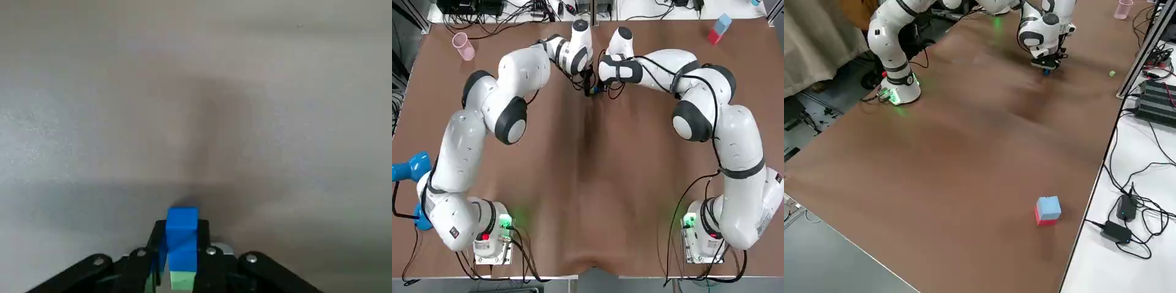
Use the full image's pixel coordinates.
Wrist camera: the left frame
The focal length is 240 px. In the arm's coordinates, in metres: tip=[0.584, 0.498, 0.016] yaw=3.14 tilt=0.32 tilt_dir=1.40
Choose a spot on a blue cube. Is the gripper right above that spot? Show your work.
Blue cube: at (181, 227)
Going straight down, the gripper lands at: (183, 230)
Error right in the picture ~ 0.001 m
Error up in the picture ~ 0.015 m
Picture right, in the arm's axes = (cos(yaw), sin(yaw)) = (cos(3.14), sin(3.14)) = (-1.000, 0.002)
Picture up, in the arm's axes = (-sin(yaw), cos(yaw)) = (-0.002, -1.000)
Move = error right * picture right + error up * picture up = 0.001 * (-1.000, 0.002) + 0.015 * (-0.002, -1.000) = (-0.001, -0.015) m
Goal = tip + move = (0.584, 0.498) + (-0.001, -0.015) = (0.583, 0.483) m
Distance to move = sqrt((-0.001)**2 + (-0.015)**2) = 0.015 m
Lined up (within 0.02 m)? 0.015 < 0.02, so yes
